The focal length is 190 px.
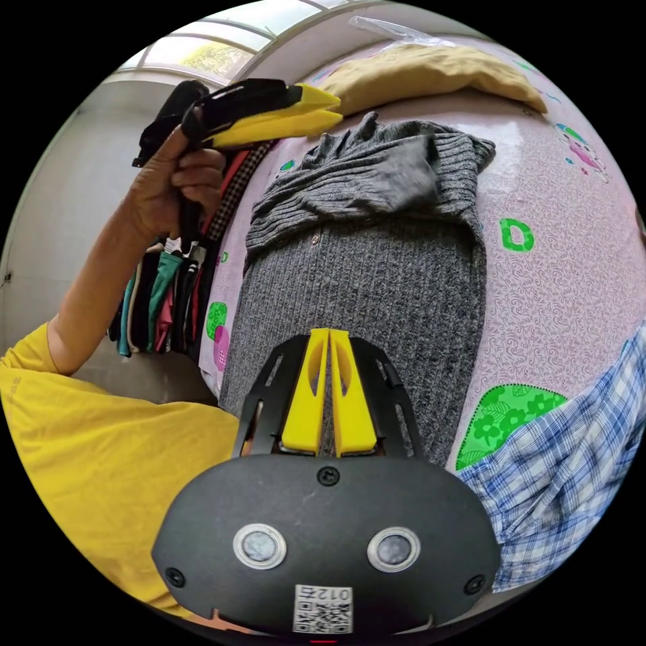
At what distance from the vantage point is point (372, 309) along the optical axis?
250mm

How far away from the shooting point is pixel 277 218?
377 millimetres

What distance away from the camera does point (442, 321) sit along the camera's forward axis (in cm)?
19.0

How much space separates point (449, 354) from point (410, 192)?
20.6cm

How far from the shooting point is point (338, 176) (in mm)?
292

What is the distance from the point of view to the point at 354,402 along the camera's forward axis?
0.07 metres

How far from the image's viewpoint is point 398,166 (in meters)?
0.21

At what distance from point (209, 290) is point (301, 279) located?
0.57 meters

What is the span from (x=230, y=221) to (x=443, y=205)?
2.699ft

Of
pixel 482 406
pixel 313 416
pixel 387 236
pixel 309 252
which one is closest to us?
pixel 313 416

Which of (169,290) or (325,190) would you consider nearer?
(325,190)

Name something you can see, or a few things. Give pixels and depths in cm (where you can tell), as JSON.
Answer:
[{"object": "gray long sleeve", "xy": [377, 282], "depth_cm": 24.7}, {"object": "bed", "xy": [565, 269]}]

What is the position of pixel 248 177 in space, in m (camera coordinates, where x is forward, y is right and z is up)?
(0.628, -0.327, 0.658)

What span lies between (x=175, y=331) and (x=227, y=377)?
1.482 ft

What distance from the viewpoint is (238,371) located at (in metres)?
0.47

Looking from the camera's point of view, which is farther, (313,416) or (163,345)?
(163,345)

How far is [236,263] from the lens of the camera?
1.826 ft

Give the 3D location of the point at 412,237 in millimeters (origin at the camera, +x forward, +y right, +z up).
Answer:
(216, 117, 120)
